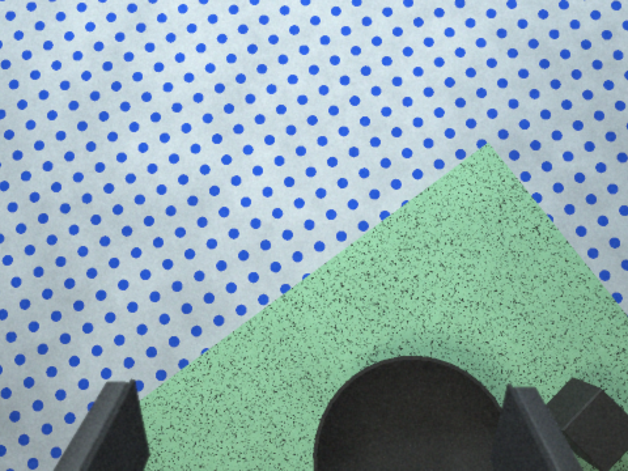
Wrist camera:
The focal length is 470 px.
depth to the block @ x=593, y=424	341 millimetres
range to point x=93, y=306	409 millimetres
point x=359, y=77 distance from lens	422 millimetres
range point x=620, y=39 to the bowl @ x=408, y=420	385 millimetres
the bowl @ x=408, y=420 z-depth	384 millimetres
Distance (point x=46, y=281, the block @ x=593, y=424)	455 millimetres
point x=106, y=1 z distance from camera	438 millimetres
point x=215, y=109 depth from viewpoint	424 millimetres
